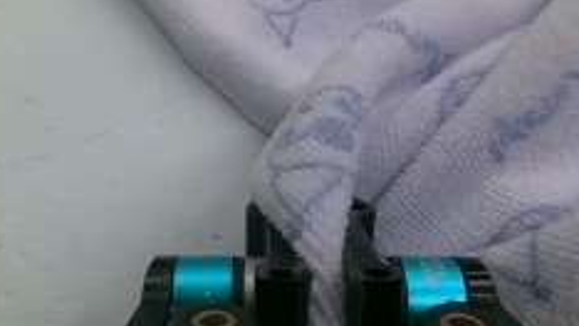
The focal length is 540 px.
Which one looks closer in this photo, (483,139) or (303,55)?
(483,139)

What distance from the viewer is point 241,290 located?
3.15 inches

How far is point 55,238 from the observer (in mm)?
119

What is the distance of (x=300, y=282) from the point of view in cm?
7.8

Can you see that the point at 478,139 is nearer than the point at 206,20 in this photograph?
Yes

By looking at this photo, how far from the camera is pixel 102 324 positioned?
11.0 centimetres

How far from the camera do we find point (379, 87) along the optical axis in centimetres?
11.7

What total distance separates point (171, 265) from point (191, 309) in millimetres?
12

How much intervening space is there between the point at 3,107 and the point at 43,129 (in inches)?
0.51

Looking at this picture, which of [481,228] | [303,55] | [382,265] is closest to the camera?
[382,265]

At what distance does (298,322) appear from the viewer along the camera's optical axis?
78mm

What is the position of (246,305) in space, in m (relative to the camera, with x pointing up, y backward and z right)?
(-0.022, -0.080, -0.007)

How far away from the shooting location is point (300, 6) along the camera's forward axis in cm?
16.8

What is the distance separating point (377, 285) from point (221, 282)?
23 millimetres

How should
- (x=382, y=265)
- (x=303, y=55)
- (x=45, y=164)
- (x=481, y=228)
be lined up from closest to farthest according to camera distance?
(x=382, y=265), (x=481, y=228), (x=45, y=164), (x=303, y=55)

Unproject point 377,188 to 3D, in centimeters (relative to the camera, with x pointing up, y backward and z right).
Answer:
(-0.6, -11.9, 1.9)

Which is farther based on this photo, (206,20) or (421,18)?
(206,20)

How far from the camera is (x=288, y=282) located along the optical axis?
78 millimetres

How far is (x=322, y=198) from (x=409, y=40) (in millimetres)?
55

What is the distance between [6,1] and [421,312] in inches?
5.85

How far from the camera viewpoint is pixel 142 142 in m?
0.138

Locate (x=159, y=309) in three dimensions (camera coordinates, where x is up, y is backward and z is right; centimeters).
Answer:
(-2.2, -7.7, -1.9)
